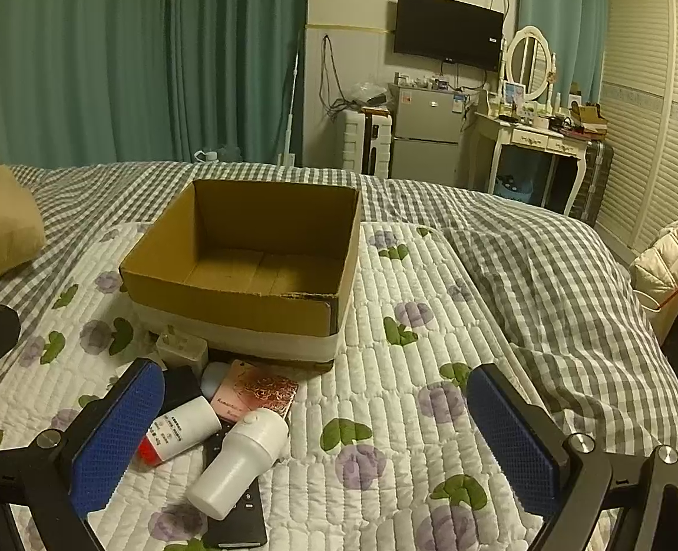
The range from the camera to point (73, 93) is 3.5 feet.
Seen from the camera, point (392, 79) lies at a depth of 6.8 feet.
In the depth comparison of point (433, 59) and point (79, 114), the closer one is point (79, 114).
The direct distance between point (73, 93) and point (156, 81) works out to 3.0 feet.
The photo places point (156, 81) at a depth of 6.1 feet.
Of point (28, 409) and point (590, 154), the lower depth value goes to point (28, 409).
Point (433, 59) lies at a distance from point (79, 114) of about 6.8 feet.
The actual distance between point (28, 409) and point (392, 79) is close to 7.9 feet.
